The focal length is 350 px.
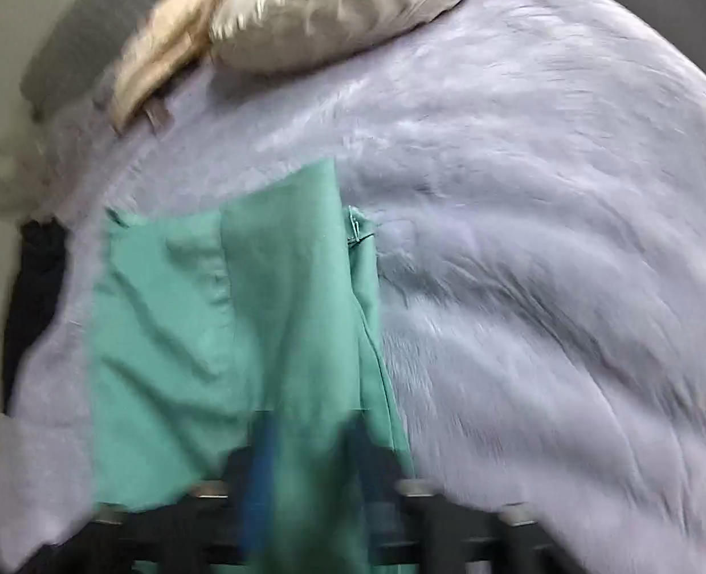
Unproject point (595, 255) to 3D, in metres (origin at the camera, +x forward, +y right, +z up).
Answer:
(0.142, 0.120, 0.020)

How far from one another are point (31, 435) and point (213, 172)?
60.1cm

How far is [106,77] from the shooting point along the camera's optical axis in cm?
87.7

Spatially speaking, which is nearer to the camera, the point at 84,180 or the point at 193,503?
the point at 193,503

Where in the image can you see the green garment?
(227, 333)

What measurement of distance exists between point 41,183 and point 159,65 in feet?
3.468

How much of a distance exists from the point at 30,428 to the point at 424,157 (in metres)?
0.760

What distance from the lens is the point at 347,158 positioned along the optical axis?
0.812 ft

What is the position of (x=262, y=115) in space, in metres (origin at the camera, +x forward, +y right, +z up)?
(0.348, -0.094, 0.193)

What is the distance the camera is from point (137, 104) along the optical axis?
0.547m

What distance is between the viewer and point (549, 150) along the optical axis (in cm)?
17.6

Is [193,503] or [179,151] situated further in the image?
[179,151]

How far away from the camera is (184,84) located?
54.1 centimetres

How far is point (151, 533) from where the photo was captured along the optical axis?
0.052 metres

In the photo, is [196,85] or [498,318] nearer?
[498,318]

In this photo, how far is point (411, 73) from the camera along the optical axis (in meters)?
0.264

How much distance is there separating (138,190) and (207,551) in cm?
53.6

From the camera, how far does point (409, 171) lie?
21.8cm
